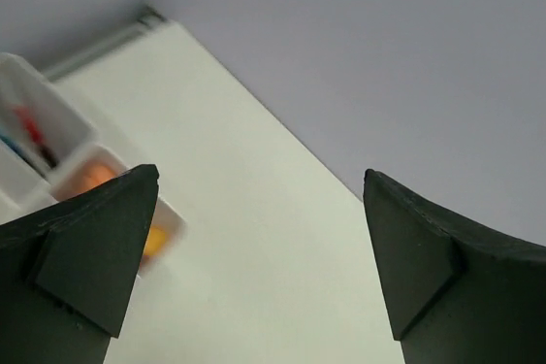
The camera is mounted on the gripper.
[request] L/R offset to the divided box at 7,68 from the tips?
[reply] 19.8 centimeters left
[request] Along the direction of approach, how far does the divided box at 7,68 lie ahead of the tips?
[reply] 13.7 centimeters
